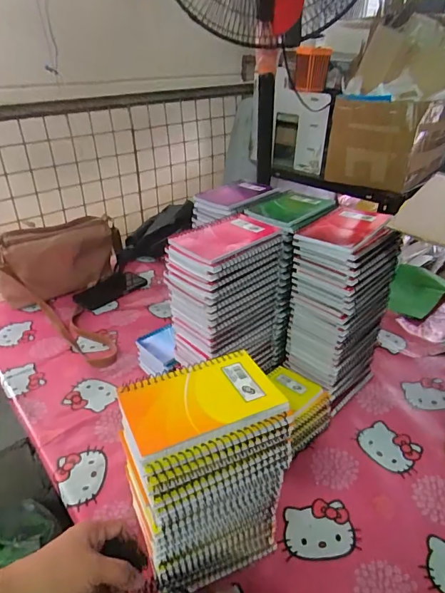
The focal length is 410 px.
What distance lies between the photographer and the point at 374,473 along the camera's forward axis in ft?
1.806

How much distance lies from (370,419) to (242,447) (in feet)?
1.168

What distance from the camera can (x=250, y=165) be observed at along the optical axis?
1.338 meters

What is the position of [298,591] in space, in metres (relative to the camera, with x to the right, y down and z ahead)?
(0.079, 0.307, 0.427)

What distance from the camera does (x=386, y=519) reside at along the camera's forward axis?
49.5 cm

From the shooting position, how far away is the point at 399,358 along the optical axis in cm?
75.4

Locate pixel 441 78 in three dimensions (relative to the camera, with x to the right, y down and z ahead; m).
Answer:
(0.548, -0.544, 1.028)

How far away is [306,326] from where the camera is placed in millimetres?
603

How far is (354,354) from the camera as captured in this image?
62.8cm

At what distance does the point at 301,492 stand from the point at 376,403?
0.692 ft

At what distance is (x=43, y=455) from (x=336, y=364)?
1.431ft

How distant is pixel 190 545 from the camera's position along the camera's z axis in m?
0.378

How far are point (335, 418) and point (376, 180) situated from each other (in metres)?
0.671

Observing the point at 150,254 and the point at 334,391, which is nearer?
the point at 334,391

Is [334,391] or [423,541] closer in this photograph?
[423,541]

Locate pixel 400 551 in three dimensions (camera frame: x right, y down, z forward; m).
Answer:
(0.201, 0.287, 0.464)

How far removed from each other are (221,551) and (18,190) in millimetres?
843

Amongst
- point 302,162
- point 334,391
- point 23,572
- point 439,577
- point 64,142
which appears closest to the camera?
point 23,572

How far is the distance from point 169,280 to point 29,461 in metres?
0.885

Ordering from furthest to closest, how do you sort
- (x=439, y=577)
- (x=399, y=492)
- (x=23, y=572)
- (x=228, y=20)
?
1. (x=228, y=20)
2. (x=399, y=492)
3. (x=439, y=577)
4. (x=23, y=572)

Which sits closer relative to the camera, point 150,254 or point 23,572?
point 23,572

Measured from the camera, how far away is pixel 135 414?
350mm

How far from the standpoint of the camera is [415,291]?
991mm
